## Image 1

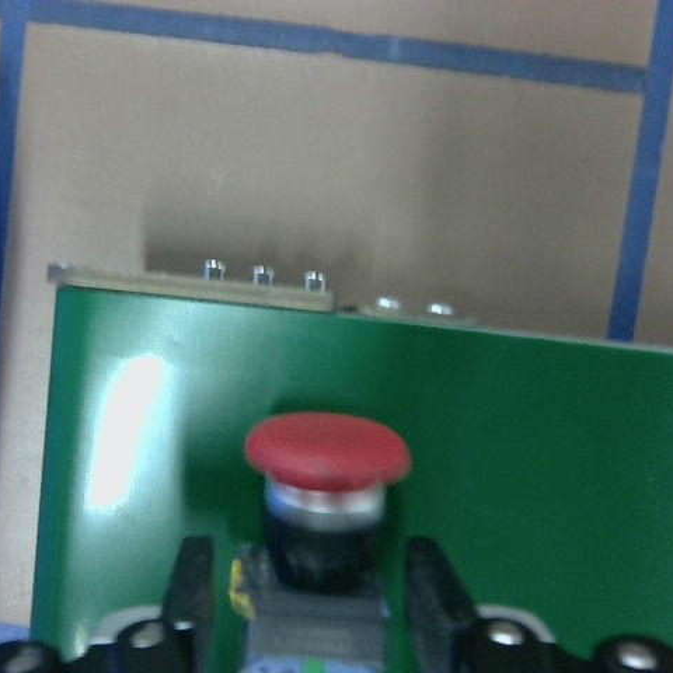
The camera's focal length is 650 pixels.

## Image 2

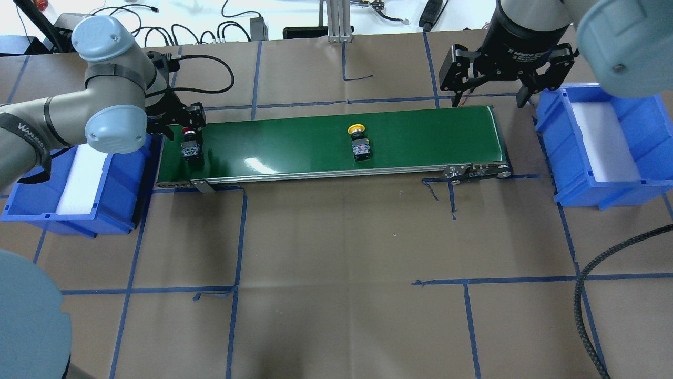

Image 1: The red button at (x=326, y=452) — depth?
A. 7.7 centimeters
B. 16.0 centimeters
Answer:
B. 16.0 centimeters
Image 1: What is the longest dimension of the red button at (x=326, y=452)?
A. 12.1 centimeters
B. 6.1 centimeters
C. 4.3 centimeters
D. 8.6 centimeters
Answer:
C. 4.3 centimeters
